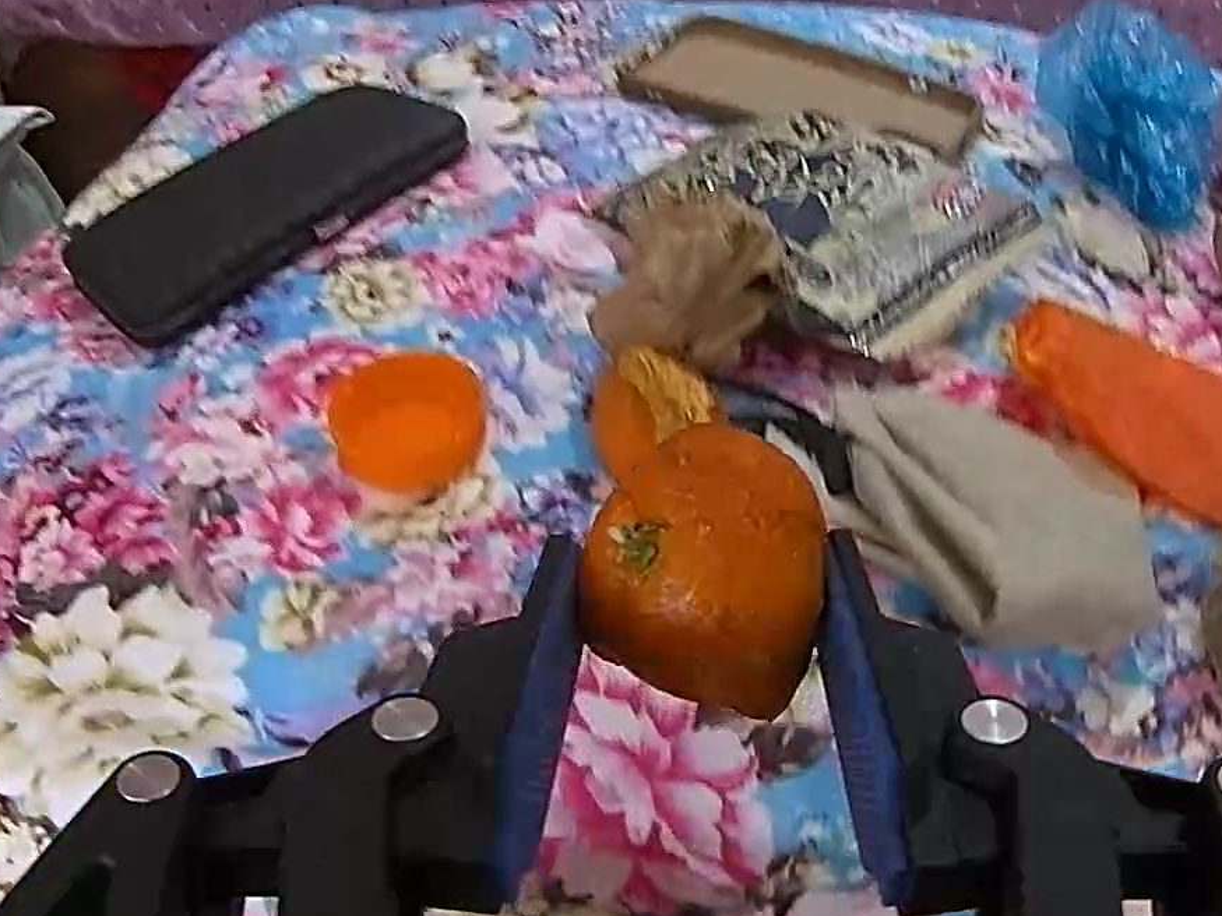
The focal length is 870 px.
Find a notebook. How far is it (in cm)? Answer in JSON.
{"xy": [879, 222], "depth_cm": 24.7}
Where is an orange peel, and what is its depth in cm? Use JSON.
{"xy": [704, 567], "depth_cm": 10.5}
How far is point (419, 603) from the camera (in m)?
0.168
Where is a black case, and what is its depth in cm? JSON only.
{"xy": [271, 208], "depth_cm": 26.7}
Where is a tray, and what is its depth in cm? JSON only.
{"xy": [795, 83], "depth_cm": 35.9}
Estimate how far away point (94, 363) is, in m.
0.223
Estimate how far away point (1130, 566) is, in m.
0.161
